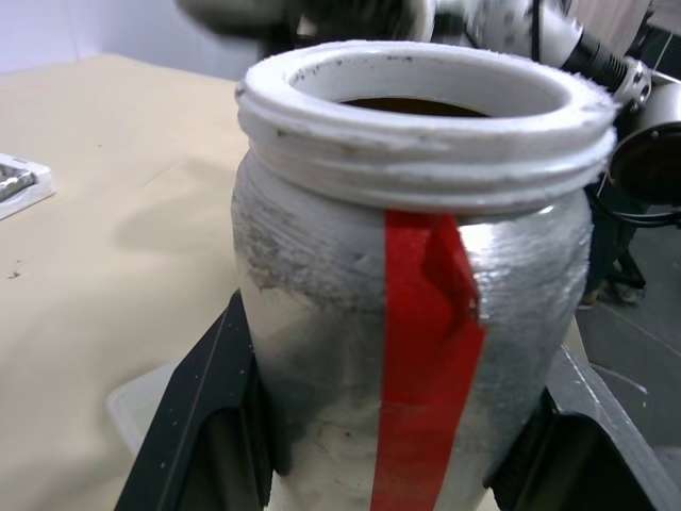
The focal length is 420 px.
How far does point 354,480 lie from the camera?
2.43 inches

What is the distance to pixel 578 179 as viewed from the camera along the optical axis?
53 millimetres

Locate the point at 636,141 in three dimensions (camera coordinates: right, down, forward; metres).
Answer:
(0.208, -0.082, 0.290)

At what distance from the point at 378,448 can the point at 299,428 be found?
0.038ft

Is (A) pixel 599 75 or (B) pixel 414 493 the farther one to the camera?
(A) pixel 599 75

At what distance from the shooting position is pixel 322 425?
58 mm

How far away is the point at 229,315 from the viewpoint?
0.241 feet

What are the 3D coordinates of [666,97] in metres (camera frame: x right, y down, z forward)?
(0.229, -0.113, 0.291)

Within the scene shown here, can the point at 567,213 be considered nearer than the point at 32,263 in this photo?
Yes

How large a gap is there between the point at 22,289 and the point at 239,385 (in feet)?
0.948

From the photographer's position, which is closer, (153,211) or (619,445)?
(619,445)

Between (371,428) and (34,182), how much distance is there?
0.403 metres

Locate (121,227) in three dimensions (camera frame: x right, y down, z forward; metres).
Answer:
(-0.177, -0.025, 0.340)

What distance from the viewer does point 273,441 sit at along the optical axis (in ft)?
0.222

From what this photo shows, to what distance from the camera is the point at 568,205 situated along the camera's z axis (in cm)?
5.6

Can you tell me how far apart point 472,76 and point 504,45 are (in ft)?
0.791

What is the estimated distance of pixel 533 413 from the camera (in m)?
0.061

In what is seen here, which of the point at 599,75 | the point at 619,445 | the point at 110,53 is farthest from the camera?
the point at 110,53

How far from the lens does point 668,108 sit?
285mm

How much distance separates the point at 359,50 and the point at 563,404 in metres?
0.060

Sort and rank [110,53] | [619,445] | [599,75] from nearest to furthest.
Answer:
[619,445] < [599,75] < [110,53]

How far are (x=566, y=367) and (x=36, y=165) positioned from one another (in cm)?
42.7

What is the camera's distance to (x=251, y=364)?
0.210 ft
